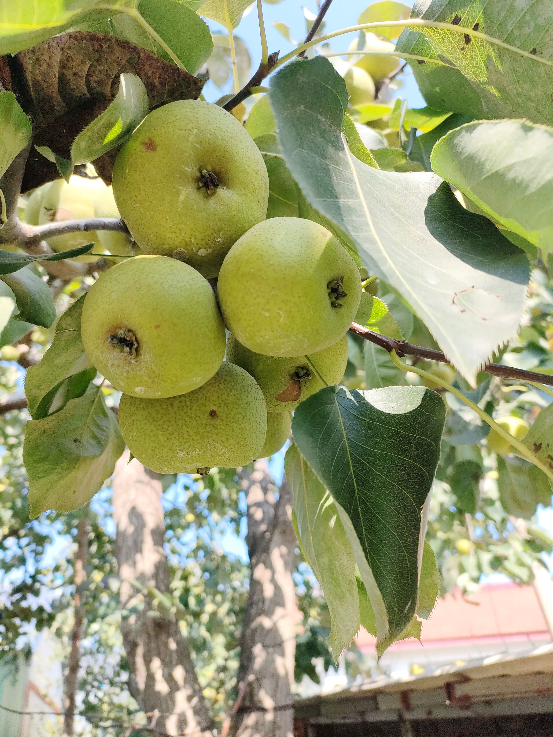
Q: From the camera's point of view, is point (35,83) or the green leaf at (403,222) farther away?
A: point (35,83)
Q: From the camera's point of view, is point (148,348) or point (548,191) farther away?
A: point (148,348)
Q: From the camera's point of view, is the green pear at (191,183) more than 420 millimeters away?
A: No
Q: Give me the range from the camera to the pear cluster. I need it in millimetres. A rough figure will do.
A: 331
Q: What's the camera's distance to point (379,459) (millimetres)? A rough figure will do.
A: 341
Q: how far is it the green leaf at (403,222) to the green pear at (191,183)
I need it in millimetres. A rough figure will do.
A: 96
